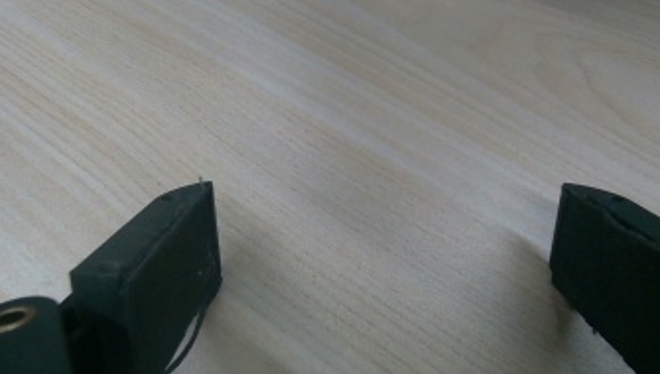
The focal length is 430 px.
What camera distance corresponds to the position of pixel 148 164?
0.390 feet

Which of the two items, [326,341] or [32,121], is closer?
[326,341]

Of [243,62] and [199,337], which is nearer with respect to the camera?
[199,337]

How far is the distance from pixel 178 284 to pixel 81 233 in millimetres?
53

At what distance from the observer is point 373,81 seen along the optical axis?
0.426 ft

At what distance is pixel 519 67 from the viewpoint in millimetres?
131

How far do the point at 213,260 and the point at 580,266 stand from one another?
0.073 m

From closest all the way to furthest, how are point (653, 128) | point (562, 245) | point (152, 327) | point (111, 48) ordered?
point (152, 327) < point (562, 245) < point (653, 128) < point (111, 48)

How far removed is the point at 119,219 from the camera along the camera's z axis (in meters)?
0.111

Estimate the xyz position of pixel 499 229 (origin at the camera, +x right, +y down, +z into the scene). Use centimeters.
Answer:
(4.3, 1.1, 10.6)

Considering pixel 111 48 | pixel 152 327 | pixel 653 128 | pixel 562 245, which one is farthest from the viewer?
pixel 111 48

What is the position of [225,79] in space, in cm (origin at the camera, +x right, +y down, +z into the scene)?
(-3.2, -3.3, 13.2)

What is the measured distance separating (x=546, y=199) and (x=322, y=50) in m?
0.080

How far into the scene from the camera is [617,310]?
7.0cm

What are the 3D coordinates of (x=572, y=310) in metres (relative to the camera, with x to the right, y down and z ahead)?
(0.056, 0.028, 0.097)

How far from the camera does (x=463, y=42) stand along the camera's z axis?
13.6 cm

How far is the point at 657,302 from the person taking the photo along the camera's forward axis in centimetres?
6.3

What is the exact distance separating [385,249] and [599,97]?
0.269 feet

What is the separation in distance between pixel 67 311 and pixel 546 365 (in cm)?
9.1

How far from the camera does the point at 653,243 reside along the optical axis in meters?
0.064

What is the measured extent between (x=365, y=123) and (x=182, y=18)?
75 mm

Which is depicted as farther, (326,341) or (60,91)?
(60,91)

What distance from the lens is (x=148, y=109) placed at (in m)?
0.128
